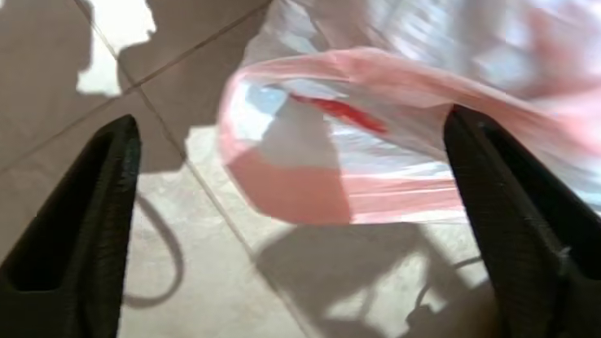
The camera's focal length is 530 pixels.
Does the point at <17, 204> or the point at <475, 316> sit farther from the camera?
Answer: point at <475, 316>
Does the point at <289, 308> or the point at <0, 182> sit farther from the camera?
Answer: point at <289, 308>
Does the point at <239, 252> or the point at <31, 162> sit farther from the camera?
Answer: point at <239, 252>
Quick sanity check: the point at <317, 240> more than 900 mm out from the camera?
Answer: No.
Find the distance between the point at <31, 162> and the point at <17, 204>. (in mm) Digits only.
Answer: 34
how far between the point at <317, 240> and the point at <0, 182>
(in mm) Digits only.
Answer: 250
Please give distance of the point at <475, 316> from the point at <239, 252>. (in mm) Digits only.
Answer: 246
